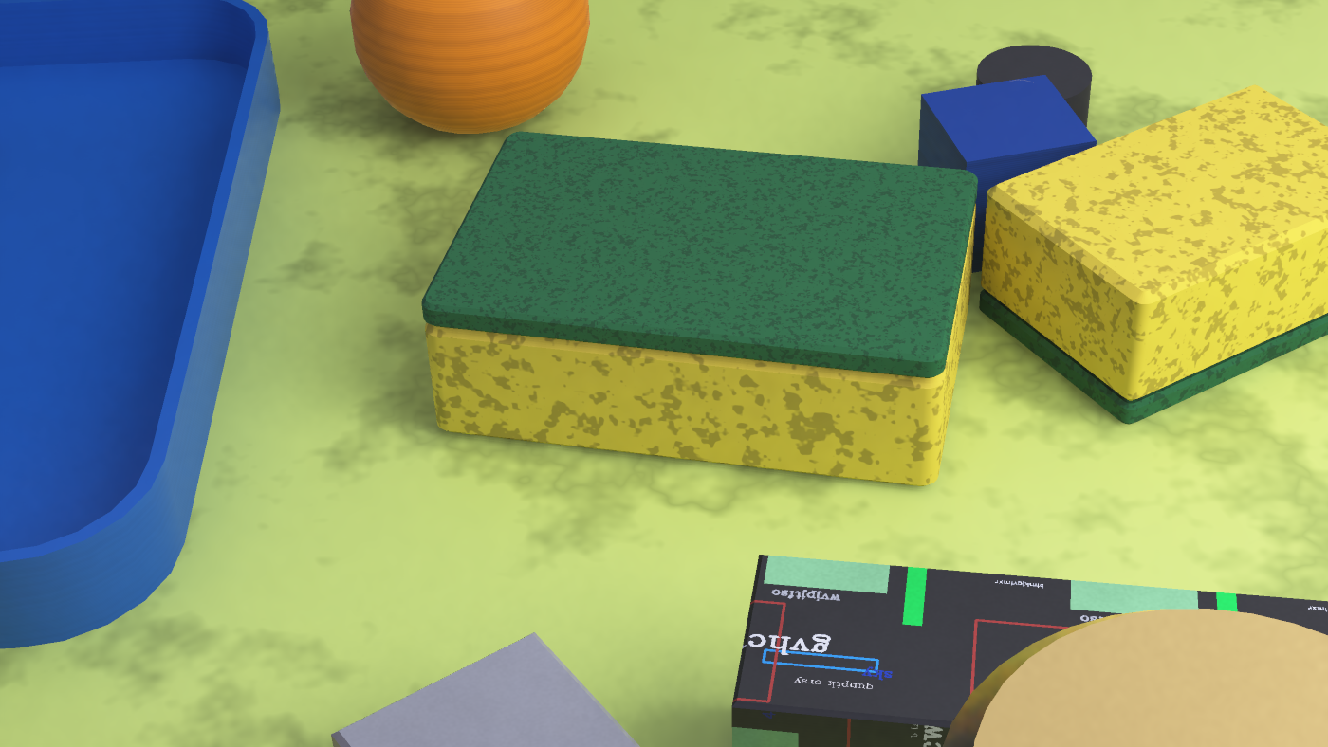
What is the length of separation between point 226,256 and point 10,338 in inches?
2.19

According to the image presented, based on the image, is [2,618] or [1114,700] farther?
[2,618]

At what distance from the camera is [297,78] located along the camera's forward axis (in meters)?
0.613

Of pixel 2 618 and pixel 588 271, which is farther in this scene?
pixel 588 271

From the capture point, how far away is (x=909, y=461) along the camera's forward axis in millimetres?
456

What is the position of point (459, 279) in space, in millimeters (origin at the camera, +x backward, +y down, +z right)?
(-466, -21, -45)

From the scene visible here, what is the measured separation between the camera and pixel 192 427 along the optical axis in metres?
0.468

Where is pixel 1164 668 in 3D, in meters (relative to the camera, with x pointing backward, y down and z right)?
(-0.251, 0.035, 0.060)

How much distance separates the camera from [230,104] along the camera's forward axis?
23.49 inches

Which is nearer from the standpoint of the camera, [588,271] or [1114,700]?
[1114,700]

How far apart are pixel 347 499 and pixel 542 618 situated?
59mm

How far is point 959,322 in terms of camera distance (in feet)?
1.573

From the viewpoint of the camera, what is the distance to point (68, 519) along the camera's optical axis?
1.506ft

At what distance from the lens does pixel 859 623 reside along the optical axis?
0.372 metres

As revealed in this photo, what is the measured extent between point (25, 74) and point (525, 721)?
0.325 meters

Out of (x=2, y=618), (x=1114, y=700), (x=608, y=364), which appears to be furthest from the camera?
(x=608, y=364)

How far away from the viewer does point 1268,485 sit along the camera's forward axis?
1.505ft

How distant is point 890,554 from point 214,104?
0.258 metres

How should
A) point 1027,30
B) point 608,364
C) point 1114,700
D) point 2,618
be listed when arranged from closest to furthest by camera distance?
1. point 1114,700
2. point 2,618
3. point 608,364
4. point 1027,30

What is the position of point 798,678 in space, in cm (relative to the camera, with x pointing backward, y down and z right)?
(-36.2, 5.2, 2.3)

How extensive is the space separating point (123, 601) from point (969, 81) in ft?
0.943

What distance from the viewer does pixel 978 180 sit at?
50.8cm

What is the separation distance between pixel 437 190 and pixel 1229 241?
0.210 m
